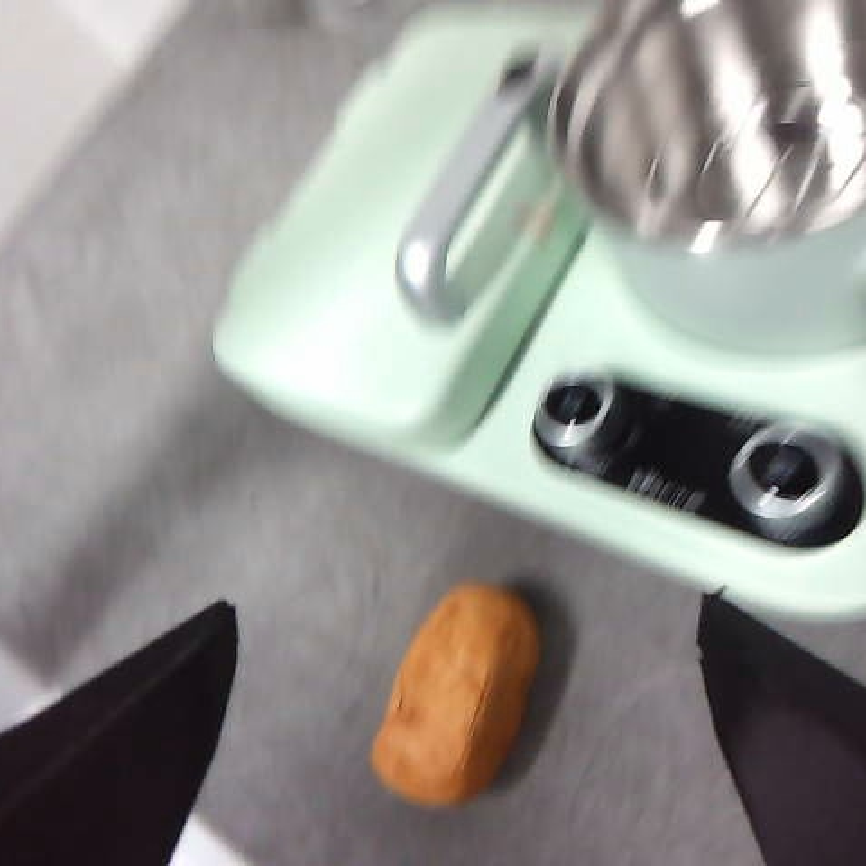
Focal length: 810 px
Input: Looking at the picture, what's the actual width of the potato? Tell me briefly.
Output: I'd put it at 5.6 centimeters.
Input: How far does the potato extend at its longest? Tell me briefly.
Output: I'd put the potato at 9.1 centimeters.
